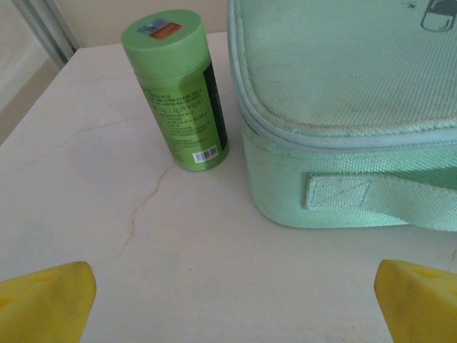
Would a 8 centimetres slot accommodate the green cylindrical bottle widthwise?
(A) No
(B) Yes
(B) Yes

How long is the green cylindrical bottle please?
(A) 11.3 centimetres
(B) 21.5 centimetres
(A) 11.3 centimetres

